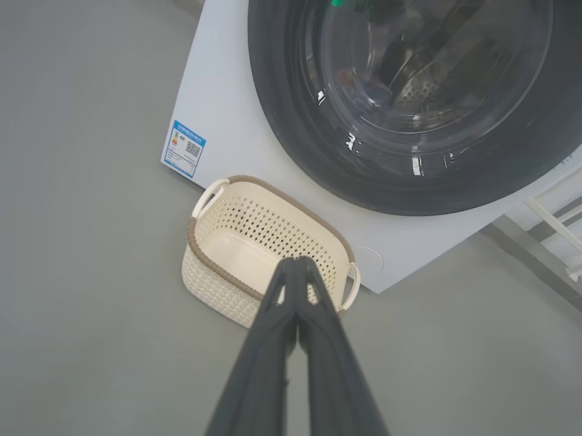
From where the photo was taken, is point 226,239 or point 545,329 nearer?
point 226,239

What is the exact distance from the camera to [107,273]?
45.5cm

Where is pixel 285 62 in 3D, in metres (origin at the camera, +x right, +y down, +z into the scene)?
(-0.008, -0.215, 0.406)

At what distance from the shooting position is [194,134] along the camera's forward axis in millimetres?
545

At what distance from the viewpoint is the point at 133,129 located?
0.654 metres

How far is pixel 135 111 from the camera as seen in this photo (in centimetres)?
69.0

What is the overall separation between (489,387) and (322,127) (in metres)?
0.775

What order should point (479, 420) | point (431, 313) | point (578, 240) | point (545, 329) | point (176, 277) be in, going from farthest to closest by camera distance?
point (578, 240), point (545, 329), point (431, 313), point (479, 420), point (176, 277)

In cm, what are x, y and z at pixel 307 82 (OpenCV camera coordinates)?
(2.5, -20.0, 43.3)

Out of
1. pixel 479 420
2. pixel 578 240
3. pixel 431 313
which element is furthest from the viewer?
pixel 578 240

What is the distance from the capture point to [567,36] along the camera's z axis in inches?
11.96

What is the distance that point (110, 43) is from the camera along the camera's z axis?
0.803 meters

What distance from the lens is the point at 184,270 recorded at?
0.477m

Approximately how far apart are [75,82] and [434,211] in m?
0.781

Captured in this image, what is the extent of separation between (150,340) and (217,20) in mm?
460

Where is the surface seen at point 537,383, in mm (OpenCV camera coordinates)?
(738, 497, 845)

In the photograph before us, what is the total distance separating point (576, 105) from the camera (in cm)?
32.9

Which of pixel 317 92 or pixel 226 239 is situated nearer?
pixel 317 92

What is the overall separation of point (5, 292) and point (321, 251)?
47.4 cm

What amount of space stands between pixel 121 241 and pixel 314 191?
0.336m

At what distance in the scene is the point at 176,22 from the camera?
106.6 centimetres

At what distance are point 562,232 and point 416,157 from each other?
139.5 centimetres

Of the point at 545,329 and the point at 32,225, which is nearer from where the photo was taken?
the point at 32,225
